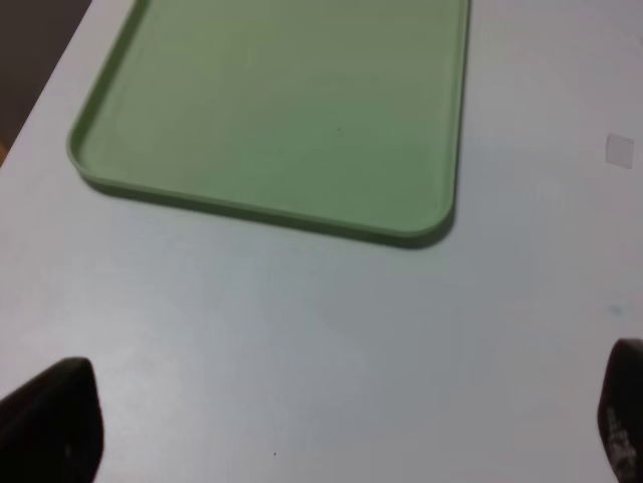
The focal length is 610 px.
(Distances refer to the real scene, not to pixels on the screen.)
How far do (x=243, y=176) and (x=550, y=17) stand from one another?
0.277m

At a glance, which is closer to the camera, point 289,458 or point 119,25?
point 289,458

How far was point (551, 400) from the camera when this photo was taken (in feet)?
1.094

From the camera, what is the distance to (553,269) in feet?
1.221

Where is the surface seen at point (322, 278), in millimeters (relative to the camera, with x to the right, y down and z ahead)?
(1, 25, 363)

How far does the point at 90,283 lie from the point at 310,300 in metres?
0.128

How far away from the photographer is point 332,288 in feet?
1.182

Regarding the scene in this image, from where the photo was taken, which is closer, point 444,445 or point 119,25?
point 444,445

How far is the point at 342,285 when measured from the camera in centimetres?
36.2

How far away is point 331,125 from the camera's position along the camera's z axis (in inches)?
16.28

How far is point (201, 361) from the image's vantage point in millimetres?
337

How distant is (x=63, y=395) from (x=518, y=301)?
0.306 metres

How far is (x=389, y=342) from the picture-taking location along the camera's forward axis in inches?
13.61

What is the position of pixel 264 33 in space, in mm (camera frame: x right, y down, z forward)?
(-40, -148, 450)

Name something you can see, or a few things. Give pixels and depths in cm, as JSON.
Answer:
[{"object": "light-green tray", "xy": [281, 112], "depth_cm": 41.7}]

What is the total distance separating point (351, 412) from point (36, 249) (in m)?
0.208

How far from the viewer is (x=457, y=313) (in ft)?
1.168
